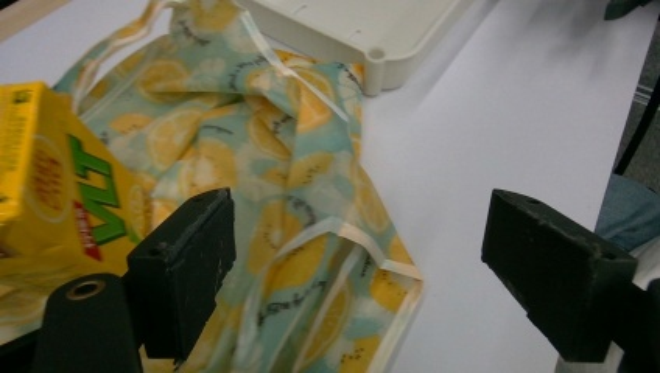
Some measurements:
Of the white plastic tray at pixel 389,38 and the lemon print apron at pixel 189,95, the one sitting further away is the white plastic tray.
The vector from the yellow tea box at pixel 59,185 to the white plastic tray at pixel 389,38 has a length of 27.4 centimeters.
